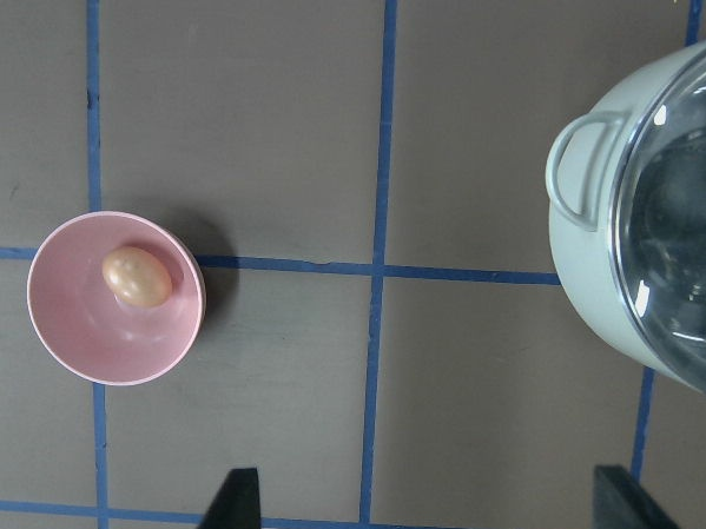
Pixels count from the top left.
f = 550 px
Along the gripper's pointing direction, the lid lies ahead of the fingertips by 10.3 inches.
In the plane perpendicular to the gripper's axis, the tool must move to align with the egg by 8.3 inches left and 1.4 inches up.
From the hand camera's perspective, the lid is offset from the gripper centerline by 2.7 inches up.
